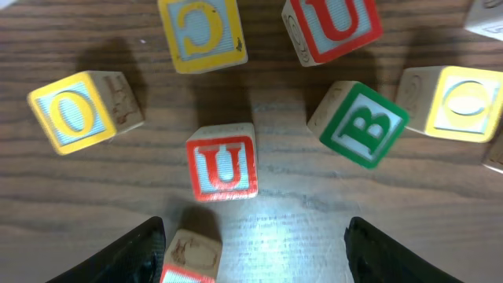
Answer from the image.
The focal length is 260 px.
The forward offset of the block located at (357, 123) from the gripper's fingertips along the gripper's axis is 3 cm.
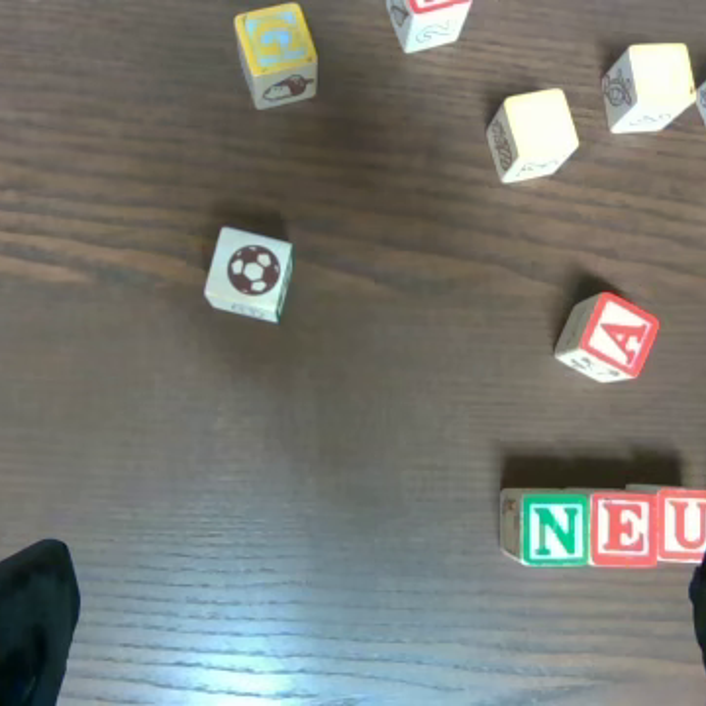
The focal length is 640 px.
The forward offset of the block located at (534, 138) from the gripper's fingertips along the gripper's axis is 23 cm.
